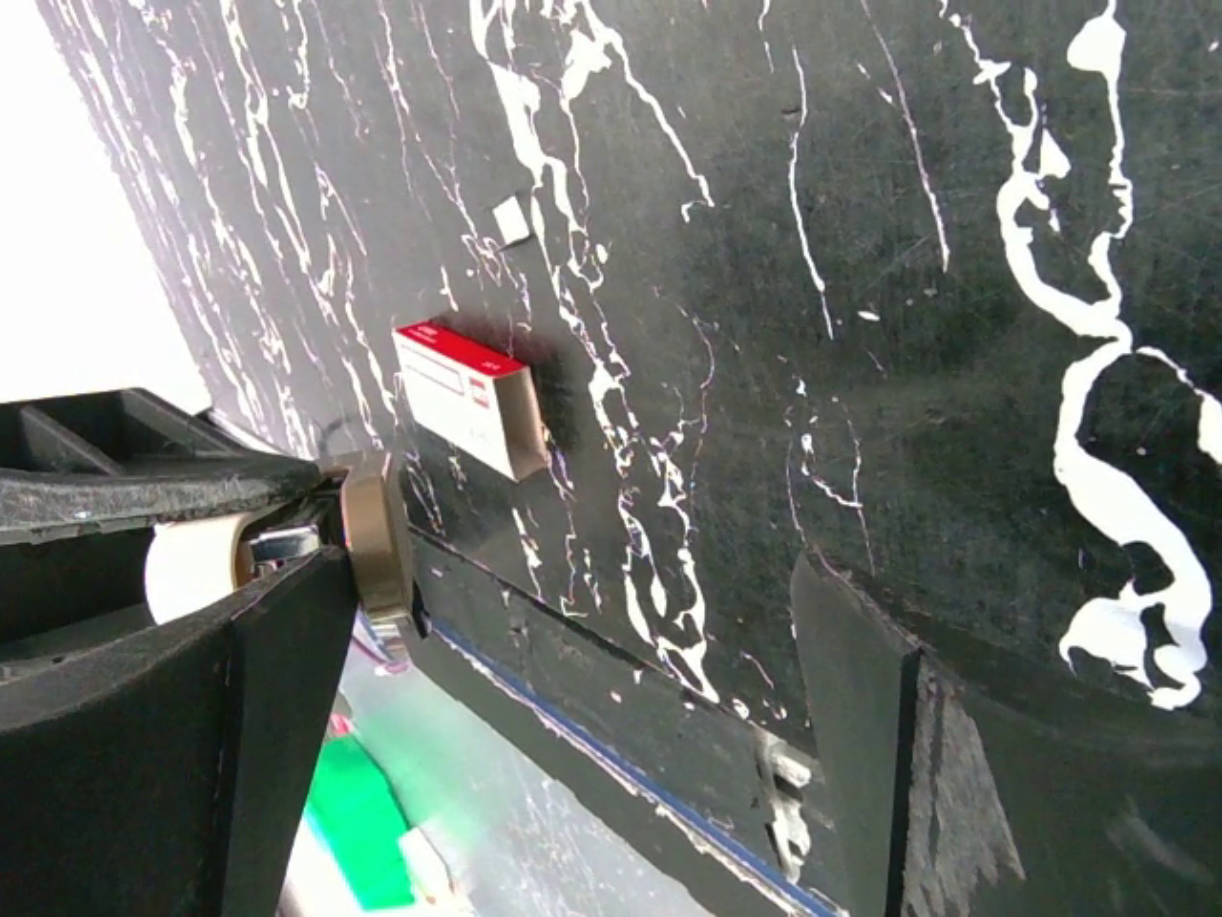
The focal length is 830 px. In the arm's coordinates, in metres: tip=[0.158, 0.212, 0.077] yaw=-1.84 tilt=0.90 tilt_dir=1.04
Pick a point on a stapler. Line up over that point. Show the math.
Stapler: pixel (373, 545)
Spot straight below the gripper: (808, 426)
Offset right in the picture ≈ -0.022 m
Offset up in the picture ≈ 0.004 m
Picture right, in the arm's axes = (cos(yaw), sin(yaw)) = (cos(-1.84), sin(-1.84)) = (-0.266, -0.964)
Picture up, in the arm's axes = (-sin(yaw), cos(yaw)) = (0.964, -0.266)
Move = offset right · picture right + offset up · picture up = -0.022 · (-0.266, -0.964) + 0.004 · (0.964, -0.266) = (0.010, 0.020) m
New position = tip + move = (0.158, 0.212) + (0.010, 0.020) = (0.168, 0.232) m
Distance to move = √(0.010² + 0.020²) = 0.022 m
Lined up before moving (within 0.02 m)? 0.022 ≥ 0.02, so no
